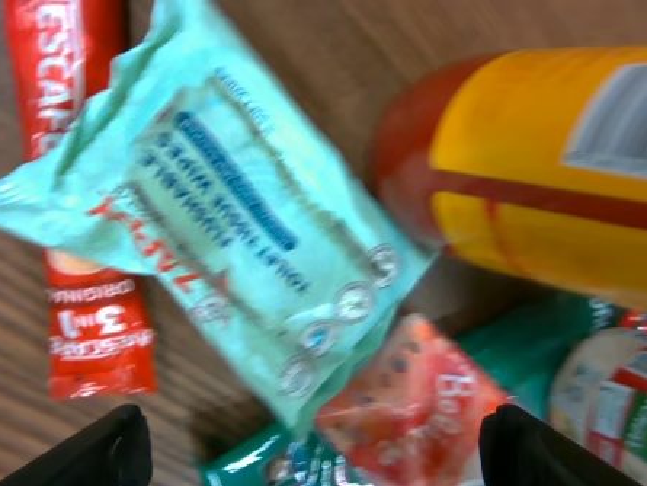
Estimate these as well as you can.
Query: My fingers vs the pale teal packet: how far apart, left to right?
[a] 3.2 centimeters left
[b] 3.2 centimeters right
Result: [a]
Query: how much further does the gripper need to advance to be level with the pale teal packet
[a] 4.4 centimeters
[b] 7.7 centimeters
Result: [a]
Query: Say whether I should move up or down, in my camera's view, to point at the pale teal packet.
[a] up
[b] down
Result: [a]
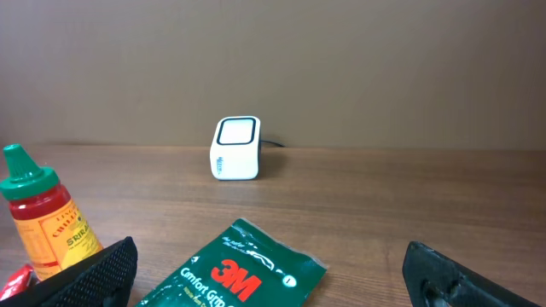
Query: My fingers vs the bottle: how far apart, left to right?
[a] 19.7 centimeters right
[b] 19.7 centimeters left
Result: [b]
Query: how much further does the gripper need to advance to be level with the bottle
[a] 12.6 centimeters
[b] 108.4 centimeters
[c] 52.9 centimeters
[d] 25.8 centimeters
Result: [a]
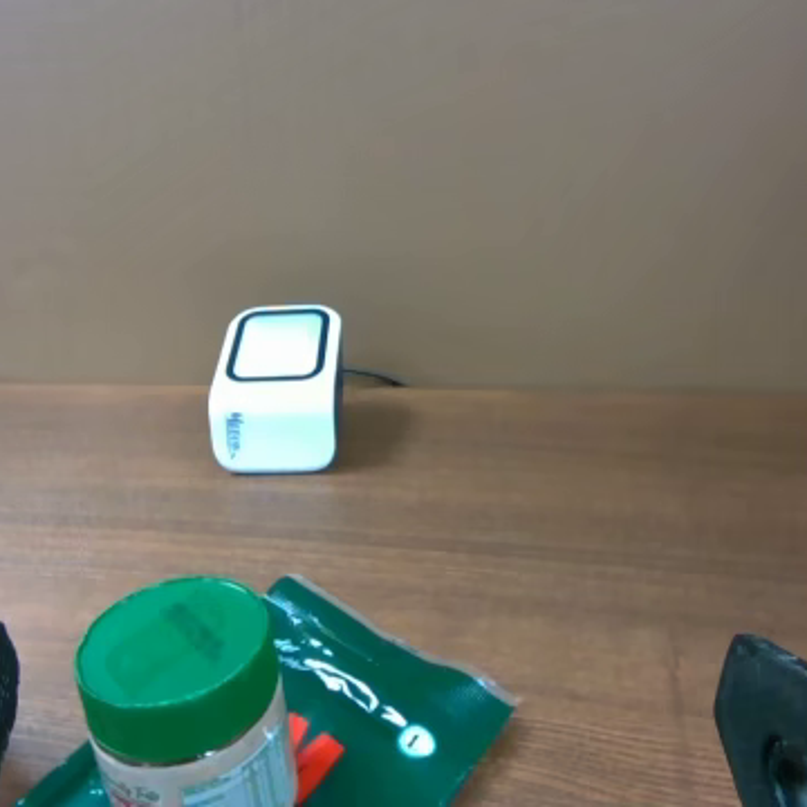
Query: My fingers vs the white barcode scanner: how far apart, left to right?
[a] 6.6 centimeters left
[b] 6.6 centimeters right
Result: [a]
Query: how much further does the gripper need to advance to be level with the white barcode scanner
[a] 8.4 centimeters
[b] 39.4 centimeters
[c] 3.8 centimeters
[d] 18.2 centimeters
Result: [b]
